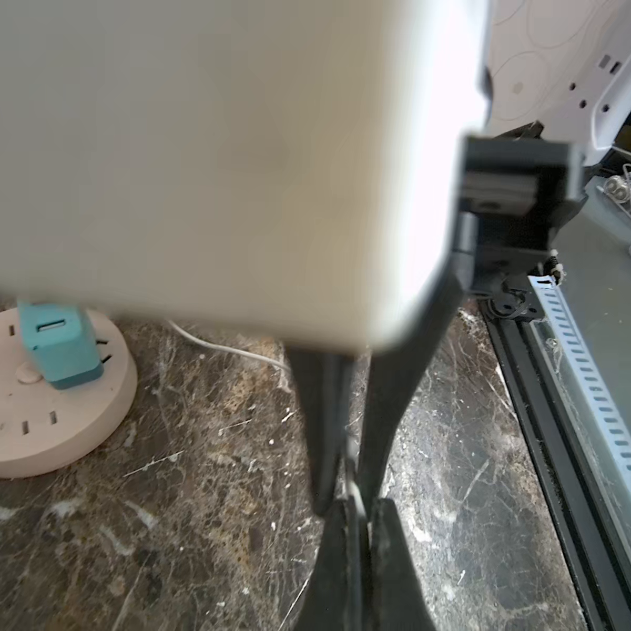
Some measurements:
Input: How far ahead of the fingertips is the round pink power strip near (17, 428), measured along the gripper's pointing direction?
Options: 8.8 centimeters | 4.2 centimeters
Output: 8.8 centimeters
Input: Determine whether the round pink power strip near (17, 428) is positioned to the right of the gripper in the frame.
Options: No | Yes
Output: No
